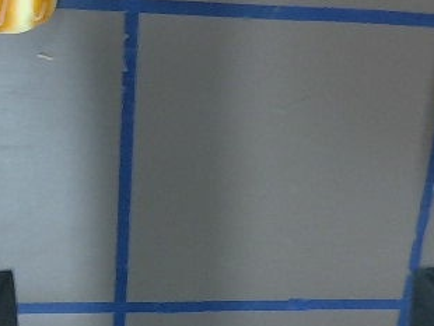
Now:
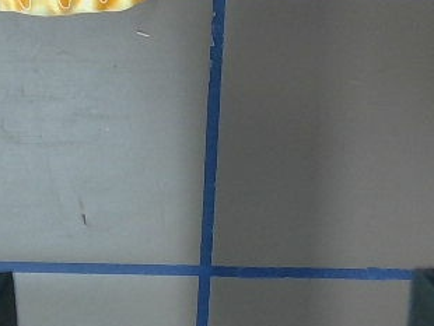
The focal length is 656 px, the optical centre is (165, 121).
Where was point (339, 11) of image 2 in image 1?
[263, 35]
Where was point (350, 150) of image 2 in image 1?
[272, 181]
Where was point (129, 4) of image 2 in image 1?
[28, 27]
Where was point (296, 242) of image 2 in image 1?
[214, 275]
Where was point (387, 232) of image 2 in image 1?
[308, 263]
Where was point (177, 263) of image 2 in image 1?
[89, 300]
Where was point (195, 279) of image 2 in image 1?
[109, 315]
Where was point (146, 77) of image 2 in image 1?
[49, 105]
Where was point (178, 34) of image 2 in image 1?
[85, 57]
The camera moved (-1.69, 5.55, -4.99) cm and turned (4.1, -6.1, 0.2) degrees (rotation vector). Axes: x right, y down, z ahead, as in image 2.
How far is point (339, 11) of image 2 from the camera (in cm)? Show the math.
Same point in image 1: (263, 35)
Lens distortion: small
With the camera's turn undone = (263, 35) rotated by (-4.1, 6.1, -0.2) degrees = (335, 81)
Shift in y = 81 - 11 = 70 px
Pixels from centre = 81 - 121 = -40 px
Depth = (focal length * move down - pixels from centre * move ahead) / shift = (656 * 5.55 - (-40) * (-4.99)) / 70 = (3640.8 - 199.6) / 70 = 3441.2 / 70 = 49.2 cm
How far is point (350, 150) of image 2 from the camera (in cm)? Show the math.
Same point in image 1: (272, 181)
Lens distortion: small
With the camera's turn undone = (272, 181) rotated by (-4.1, 6.1, -0.2) degrees = (347, 230)
Shift in y = 230 - 150 = 80 px
Pixels from centre = 230 - 121 = 109 px
Depth = (focal length * move down - pixels from centre * move ahead) / shift = (656 * 5.55 - 109 * (-4.99)) / 80 = (3640.8 - (-543.91)) / 80 = 4184.71 / 80 = 52.3 cm
